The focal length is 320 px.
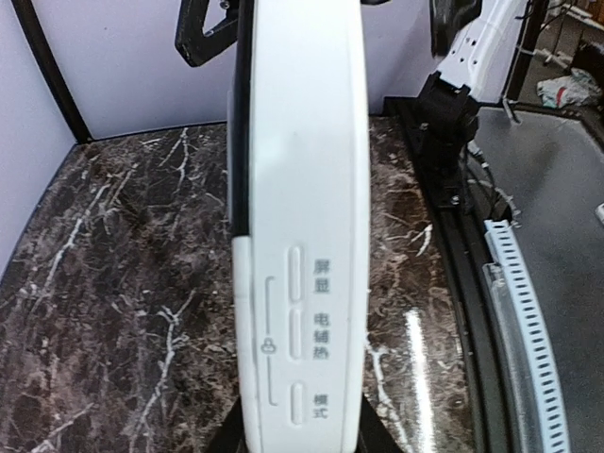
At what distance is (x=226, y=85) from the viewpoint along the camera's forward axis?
597 mm

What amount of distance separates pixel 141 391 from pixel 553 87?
3521 mm

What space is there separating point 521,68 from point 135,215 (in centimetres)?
80.7

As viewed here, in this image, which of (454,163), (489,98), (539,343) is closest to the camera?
(539,343)

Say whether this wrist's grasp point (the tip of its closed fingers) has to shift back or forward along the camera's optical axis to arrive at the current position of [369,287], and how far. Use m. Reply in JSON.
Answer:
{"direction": "forward", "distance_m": 0.278}

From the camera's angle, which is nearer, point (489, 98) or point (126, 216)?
point (126, 216)

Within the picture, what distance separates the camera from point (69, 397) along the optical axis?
293mm

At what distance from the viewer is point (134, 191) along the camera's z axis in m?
0.50

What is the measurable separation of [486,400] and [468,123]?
344 mm

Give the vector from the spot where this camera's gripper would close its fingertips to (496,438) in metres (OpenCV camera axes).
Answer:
(0.211, 0.168, 0.152)

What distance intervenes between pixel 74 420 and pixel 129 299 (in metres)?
0.18

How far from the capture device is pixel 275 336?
0.187ft

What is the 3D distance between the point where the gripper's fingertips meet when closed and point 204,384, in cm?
26.5

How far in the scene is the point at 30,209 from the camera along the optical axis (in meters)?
0.52

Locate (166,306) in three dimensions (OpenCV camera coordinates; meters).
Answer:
(-0.157, 0.096, 0.370)

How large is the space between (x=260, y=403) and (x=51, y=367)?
1.418 feet

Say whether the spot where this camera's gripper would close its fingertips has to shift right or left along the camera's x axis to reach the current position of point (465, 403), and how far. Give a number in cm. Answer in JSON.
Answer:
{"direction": "right", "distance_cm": 17.9}

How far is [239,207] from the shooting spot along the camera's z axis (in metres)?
0.06

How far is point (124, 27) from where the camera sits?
0.49 m

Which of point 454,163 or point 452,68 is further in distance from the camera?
point 454,163

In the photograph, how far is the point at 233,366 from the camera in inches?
12.69

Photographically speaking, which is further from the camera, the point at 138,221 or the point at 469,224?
the point at 138,221

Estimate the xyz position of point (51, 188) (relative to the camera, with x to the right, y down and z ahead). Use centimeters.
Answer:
(-49.9, -8.1, 53.4)

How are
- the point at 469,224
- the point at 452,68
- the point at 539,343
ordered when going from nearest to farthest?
the point at 539,343
the point at 452,68
the point at 469,224

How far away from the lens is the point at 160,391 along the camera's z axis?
0.30 m

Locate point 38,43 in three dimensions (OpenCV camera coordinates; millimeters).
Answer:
(-550, -395, 463)

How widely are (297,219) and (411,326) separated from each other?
33.0cm
